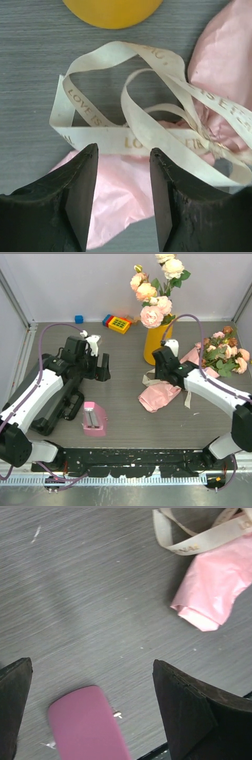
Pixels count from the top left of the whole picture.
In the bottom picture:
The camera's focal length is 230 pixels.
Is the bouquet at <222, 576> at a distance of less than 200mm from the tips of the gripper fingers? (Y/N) N
